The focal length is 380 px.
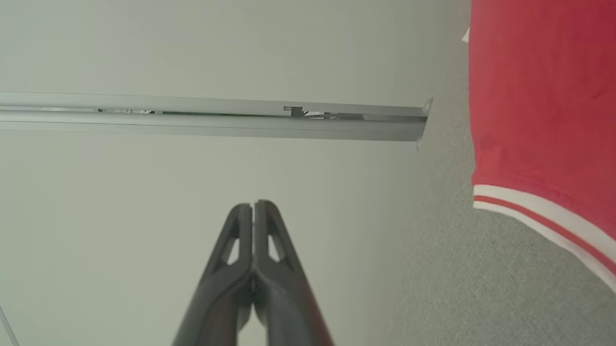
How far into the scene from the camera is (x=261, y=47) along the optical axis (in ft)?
2.152

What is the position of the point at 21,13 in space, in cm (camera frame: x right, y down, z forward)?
(-49.8, -28.1, 59.2)

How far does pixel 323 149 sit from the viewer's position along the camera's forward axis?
0.754m

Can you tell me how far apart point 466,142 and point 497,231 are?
0.079 m

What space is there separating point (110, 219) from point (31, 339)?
1.953ft

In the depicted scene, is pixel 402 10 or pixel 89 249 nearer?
pixel 402 10

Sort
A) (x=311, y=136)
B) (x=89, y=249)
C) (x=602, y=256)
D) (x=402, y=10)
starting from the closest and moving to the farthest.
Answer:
(x=602, y=256) < (x=402, y=10) < (x=311, y=136) < (x=89, y=249)

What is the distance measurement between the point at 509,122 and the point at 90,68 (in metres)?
0.700

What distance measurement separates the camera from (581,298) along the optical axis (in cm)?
20.2

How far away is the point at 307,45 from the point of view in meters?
0.660

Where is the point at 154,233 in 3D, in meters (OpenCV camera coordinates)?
(-0.356, 0.139, 0.842)

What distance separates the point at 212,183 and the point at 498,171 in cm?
65.6

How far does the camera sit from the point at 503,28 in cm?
17.8

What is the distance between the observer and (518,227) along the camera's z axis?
25.1cm

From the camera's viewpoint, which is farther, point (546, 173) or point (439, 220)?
point (439, 220)

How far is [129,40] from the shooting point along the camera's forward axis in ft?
2.077

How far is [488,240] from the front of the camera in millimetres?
283

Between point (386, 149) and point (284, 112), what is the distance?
0.688ft

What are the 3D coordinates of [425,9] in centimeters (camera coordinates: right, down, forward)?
(18.6, -26.3, 64.3)

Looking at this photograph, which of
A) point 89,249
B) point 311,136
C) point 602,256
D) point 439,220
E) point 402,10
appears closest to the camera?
point 602,256

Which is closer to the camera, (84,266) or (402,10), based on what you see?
(402,10)

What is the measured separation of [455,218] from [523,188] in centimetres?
15.5

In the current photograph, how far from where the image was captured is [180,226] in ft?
2.732
